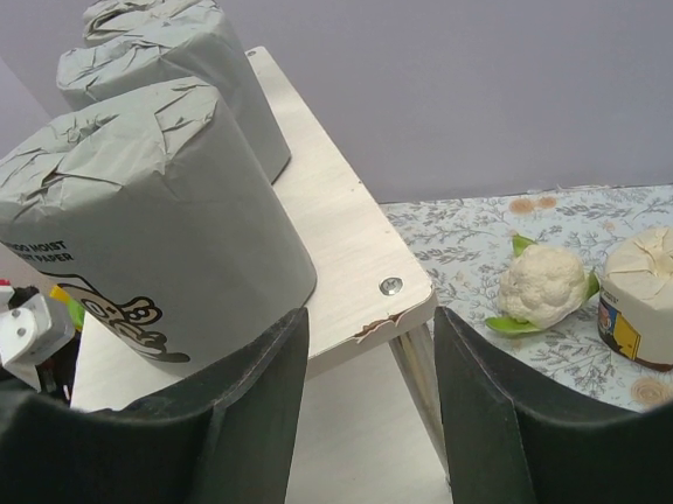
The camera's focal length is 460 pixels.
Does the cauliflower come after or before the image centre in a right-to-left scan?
Before.

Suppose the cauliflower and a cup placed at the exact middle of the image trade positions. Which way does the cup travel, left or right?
Right.

